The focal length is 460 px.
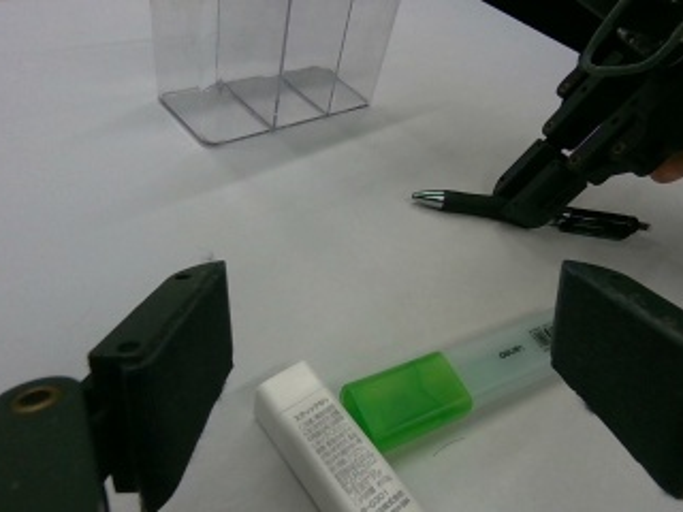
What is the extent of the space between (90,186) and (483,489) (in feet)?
0.670

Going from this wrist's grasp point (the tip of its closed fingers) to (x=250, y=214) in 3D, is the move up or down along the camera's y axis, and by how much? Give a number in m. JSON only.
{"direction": "up", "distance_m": 0.027}

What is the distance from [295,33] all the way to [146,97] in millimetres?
100

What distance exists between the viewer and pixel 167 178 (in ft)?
0.748

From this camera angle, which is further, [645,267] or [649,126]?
[645,267]

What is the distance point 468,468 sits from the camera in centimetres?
15.6

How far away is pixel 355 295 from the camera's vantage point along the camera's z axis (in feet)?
0.657

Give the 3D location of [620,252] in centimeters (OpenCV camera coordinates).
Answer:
(16.2, -0.2, 26.3)

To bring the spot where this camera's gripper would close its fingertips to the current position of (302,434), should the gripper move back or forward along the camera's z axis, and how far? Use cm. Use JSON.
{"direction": "forward", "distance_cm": 2.0}

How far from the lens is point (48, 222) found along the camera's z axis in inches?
7.62

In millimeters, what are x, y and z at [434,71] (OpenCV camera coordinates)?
(79, -157, 390)

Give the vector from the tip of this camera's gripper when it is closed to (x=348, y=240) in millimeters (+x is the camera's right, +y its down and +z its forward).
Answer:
(-10, -15, 111)

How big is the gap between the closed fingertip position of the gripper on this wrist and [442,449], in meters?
0.078

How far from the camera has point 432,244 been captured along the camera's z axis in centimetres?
23.4

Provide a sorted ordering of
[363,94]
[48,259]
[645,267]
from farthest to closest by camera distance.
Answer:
[363,94], [645,267], [48,259]

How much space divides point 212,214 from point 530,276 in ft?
0.522

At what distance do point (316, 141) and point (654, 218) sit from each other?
0.227 metres

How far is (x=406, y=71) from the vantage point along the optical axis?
0.378 m

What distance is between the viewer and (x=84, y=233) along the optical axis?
19.4 cm

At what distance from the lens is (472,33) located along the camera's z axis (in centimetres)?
48.4

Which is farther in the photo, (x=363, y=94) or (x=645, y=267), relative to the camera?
(x=363, y=94)

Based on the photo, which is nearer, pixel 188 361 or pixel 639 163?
pixel 188 361

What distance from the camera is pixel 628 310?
0.251 feet

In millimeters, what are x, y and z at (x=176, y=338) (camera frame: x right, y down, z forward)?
(-26, 13, 73)

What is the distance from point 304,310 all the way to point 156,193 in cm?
9.3

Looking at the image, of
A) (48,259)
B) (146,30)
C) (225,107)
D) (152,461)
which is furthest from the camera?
(146,30)

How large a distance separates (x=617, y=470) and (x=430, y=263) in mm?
112
